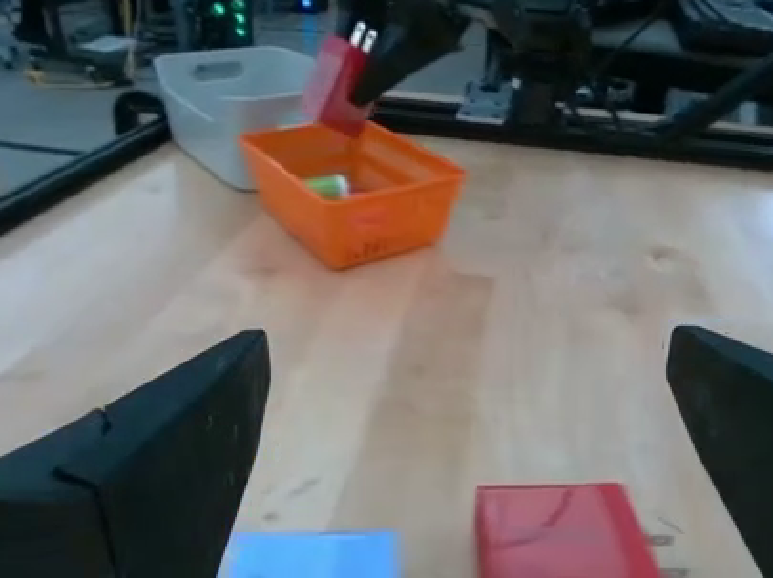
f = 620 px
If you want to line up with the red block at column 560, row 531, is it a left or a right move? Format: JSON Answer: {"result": "right"}
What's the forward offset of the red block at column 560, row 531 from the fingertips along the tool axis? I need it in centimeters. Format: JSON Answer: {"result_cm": 6.7}
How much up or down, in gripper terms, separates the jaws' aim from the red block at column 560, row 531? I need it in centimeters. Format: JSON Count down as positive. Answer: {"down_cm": 11.0}
